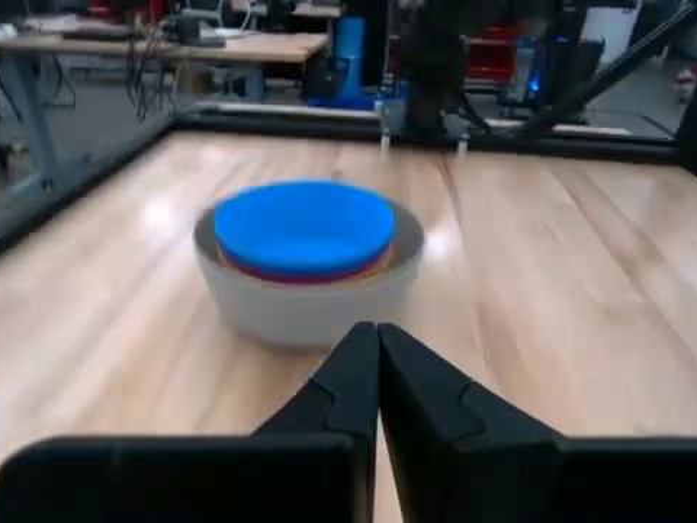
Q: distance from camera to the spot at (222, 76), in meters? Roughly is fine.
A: 3.39 meters
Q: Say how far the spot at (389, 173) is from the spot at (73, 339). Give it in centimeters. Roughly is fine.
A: 40 centimeters
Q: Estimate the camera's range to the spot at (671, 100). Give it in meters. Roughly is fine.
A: 3.63 meters
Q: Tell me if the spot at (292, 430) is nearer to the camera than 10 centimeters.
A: yep
